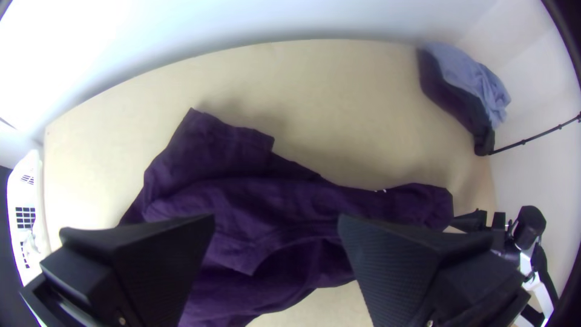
Tell me the distance from the viewpoint to pixel column 390, row 58. A rough figure will do. 16 inches.
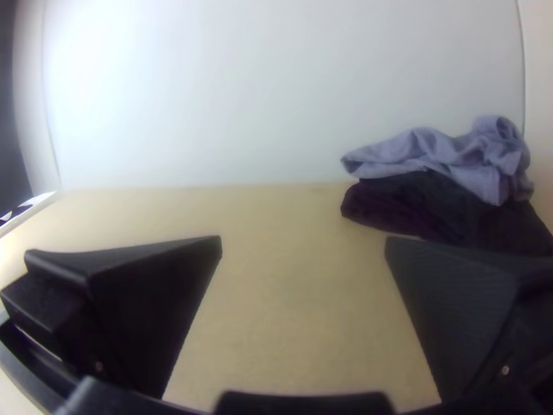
Tell me the distance from the viewpoint to pixel column 395, row 231. A rough figure will do. 14 inches.
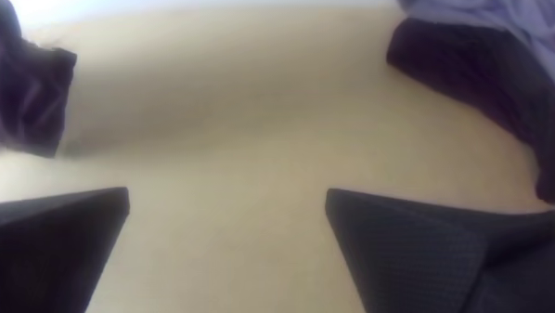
Tell me the distance from the viewpoint to pixel column 184, row 135. A rough figure will do. 13 inches.
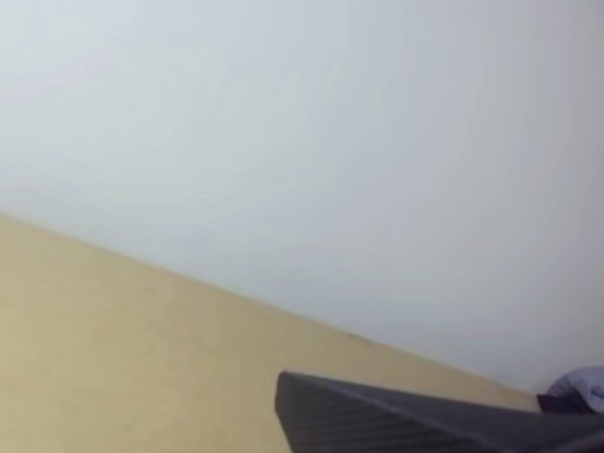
Tell me the distance from the viewpoint to pixel column 329, row 310. A rough figure will do. 30 inches.
